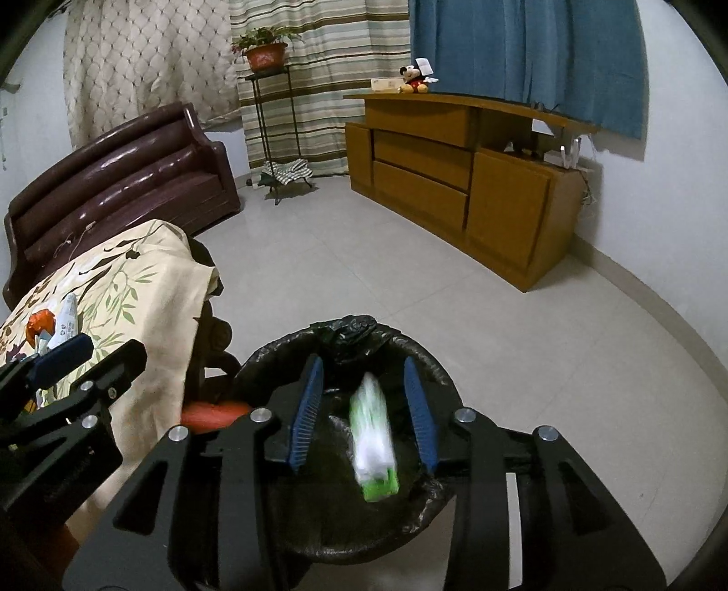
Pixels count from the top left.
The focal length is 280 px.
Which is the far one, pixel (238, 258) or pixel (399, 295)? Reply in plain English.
Pixel (238, 258), by depth.
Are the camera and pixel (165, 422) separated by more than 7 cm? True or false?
True
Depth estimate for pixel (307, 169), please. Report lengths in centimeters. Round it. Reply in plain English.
Looks like 185 cm.
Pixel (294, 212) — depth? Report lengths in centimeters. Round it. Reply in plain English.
173 cm.
